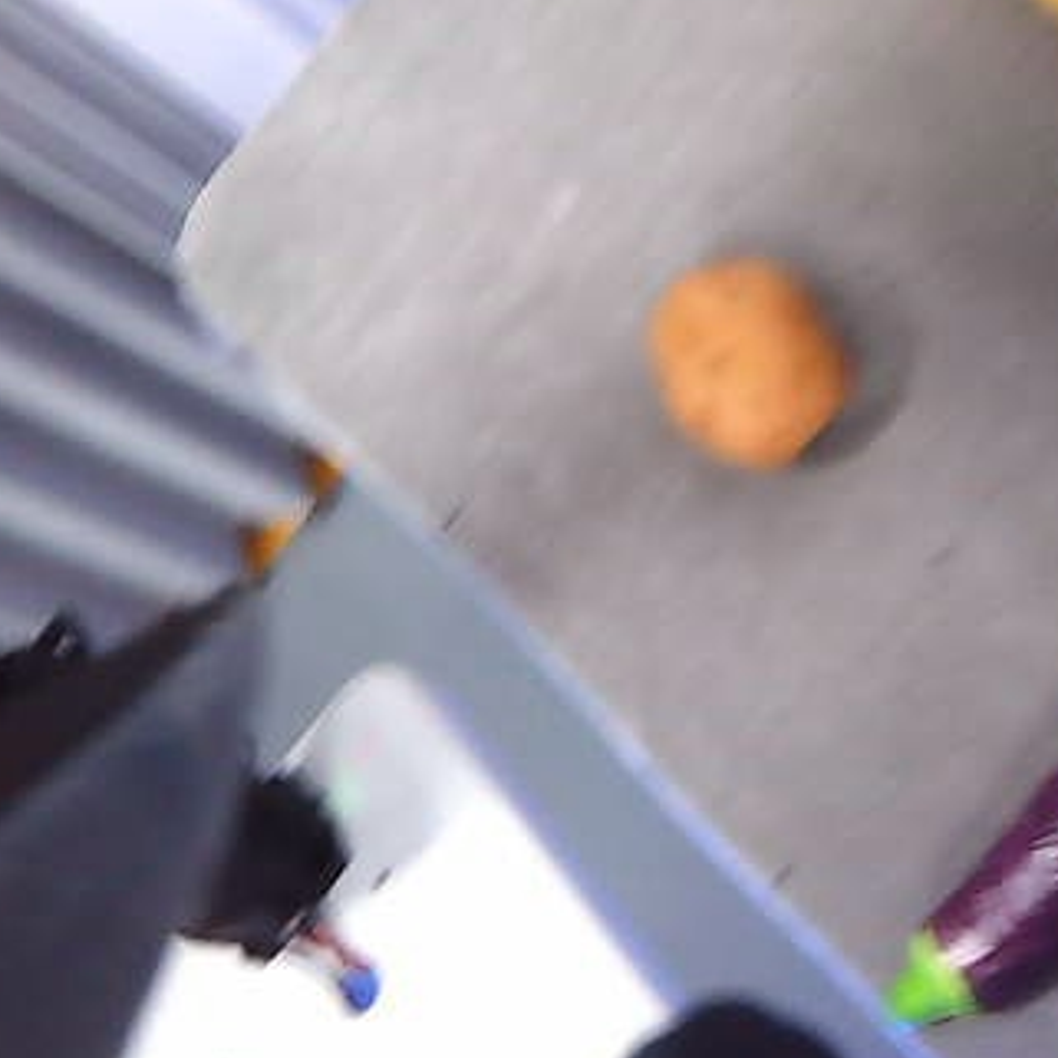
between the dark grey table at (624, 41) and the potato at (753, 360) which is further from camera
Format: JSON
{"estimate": "dark grey table"}

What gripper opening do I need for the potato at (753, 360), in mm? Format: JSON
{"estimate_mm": 80}

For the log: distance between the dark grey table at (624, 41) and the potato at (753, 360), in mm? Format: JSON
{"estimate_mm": 249}

